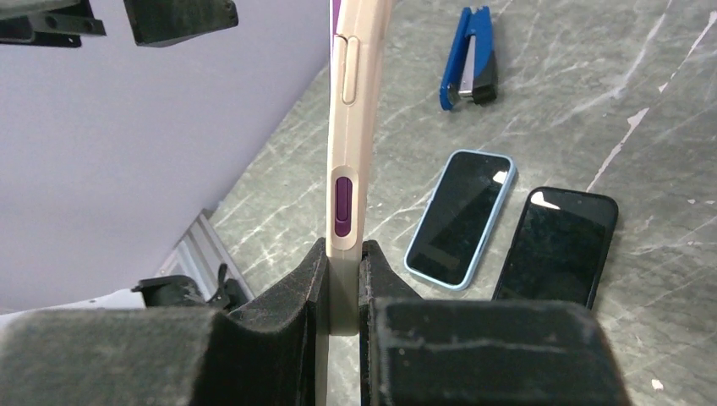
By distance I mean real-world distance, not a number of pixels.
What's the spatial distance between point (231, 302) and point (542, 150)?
They're about 45.0 cm apart.

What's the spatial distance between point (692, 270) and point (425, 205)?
They're about 24.0 cm apart.

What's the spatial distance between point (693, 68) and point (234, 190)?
They're about 64.6 cm apart.

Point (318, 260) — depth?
Maybe 11.4 cm.

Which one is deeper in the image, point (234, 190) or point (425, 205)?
My answer is point (234, 190).

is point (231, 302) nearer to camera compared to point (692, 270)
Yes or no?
no

